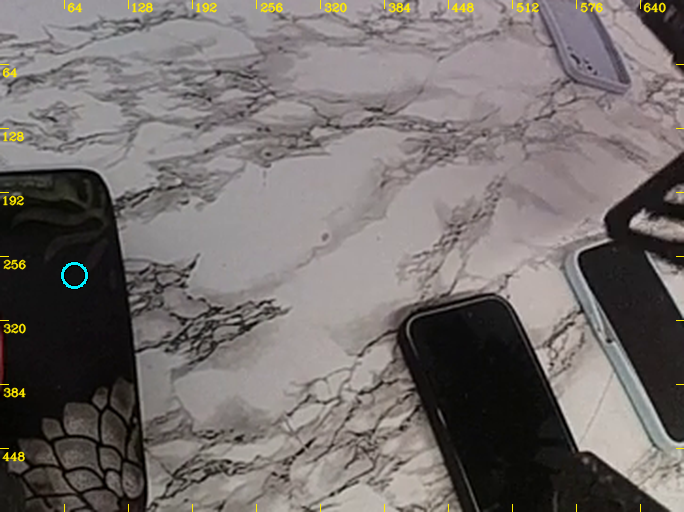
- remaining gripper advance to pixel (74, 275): 19.9 cm
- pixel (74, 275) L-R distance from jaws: left: 10.9 cm
